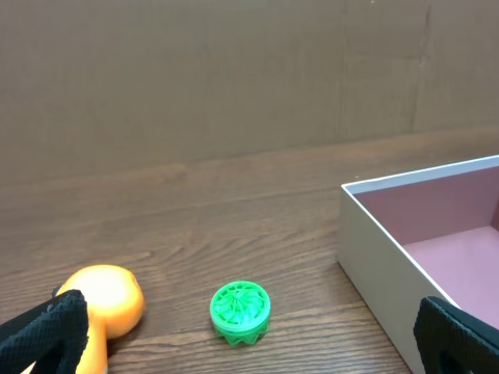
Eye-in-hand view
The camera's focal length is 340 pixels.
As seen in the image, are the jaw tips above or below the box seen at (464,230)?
Below.

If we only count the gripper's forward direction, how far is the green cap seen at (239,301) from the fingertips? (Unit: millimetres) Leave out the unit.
142

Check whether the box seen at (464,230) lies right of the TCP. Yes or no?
Yes.

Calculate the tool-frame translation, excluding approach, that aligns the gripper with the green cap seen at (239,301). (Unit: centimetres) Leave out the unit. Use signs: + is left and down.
(1.2, 13.9)

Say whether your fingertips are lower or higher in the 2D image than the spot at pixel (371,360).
Higher.

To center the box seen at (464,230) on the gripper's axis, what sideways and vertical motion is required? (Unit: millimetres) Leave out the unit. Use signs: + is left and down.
(-233, 134)

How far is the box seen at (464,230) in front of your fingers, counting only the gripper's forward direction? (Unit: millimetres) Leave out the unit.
243

